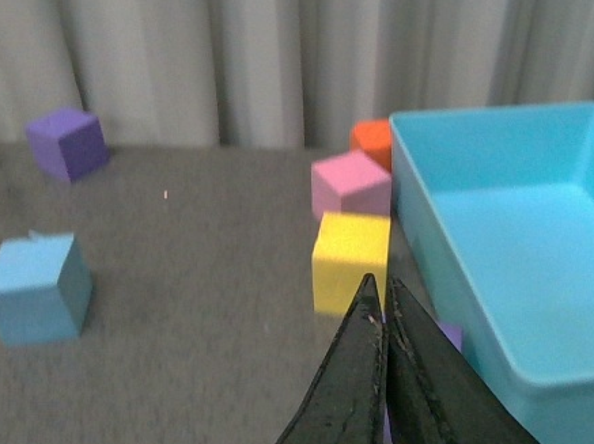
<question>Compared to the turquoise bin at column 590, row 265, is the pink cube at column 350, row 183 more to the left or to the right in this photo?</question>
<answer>left</answer>
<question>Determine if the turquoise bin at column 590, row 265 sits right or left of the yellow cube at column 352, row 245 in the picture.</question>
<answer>right</answer>
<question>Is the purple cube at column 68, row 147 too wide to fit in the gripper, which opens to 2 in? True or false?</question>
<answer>true</answer>
